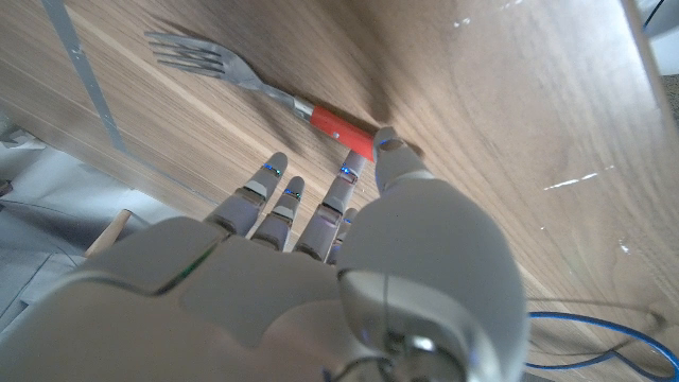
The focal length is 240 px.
* **excess range of the spot at pixel (307, 208) relative to the spot at pixel (476, 136):** 0.175 metres
* **dist the spot at pixel (476, 136) to the fork @ (265, 90):** 0.137 metres
* **the spot at pixel (208, 172)-the fork @ (265, 90) closer to camera:** the fork @ (265, 90)
* **the spot at pixel (234, 83) camera range:** 0.165 metres
* **estimated depth of the spot at pixel (334, 129):** 0.162 metres
* **front-most of the spot at pixel (405, 103), the spot at pixel (117, 109):** the spot at pixel (405, 103)
* **distance between the spot at pixel (334, 129) and the spot at pixel (234, 83):** 0.076 metres
